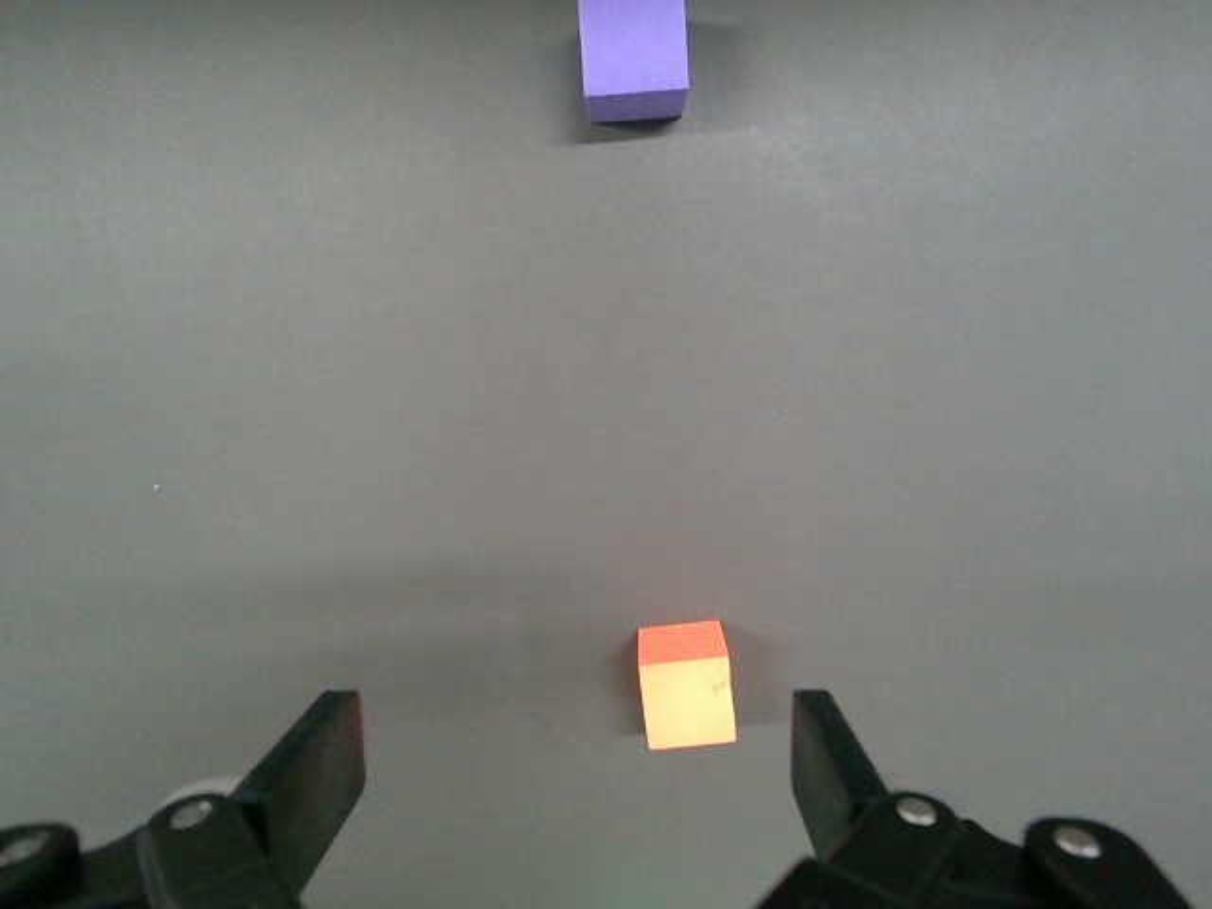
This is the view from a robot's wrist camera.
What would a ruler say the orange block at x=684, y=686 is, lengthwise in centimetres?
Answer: 8.5
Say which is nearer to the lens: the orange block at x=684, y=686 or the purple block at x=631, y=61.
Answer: purple block
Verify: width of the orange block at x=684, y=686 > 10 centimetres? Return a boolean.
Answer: false
